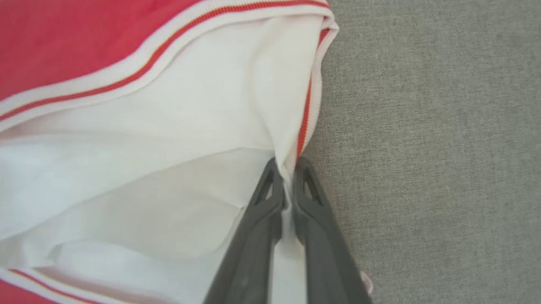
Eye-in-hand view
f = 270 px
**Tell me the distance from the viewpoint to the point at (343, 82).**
Approximately 12.9 cm.

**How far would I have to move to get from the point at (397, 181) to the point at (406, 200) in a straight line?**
Looks like 1.0 cm.

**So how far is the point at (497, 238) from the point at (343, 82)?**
Straight line: 11.0 cm.

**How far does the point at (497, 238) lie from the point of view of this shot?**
Its depth is about 12.4 cm.

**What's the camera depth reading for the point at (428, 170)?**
Its depth is about 12.6 cm.

